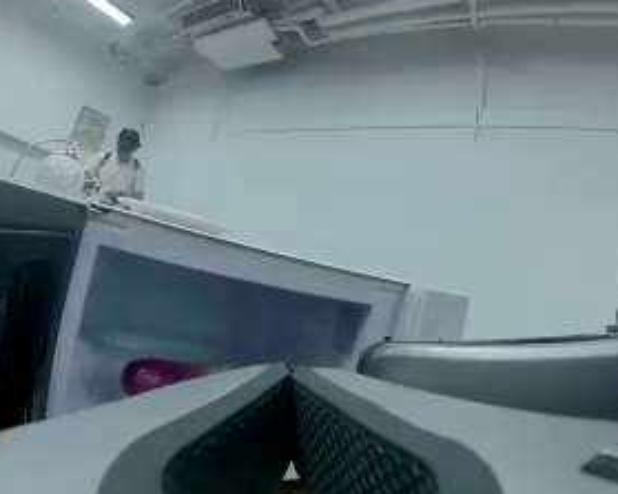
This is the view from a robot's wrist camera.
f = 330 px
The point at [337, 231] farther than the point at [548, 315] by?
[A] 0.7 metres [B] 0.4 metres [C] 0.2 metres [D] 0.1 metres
A
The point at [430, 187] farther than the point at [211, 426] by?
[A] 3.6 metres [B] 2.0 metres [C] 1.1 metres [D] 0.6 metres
B
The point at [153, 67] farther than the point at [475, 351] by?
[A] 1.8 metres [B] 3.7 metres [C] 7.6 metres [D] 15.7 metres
B
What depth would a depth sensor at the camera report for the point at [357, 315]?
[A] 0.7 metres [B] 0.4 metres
B
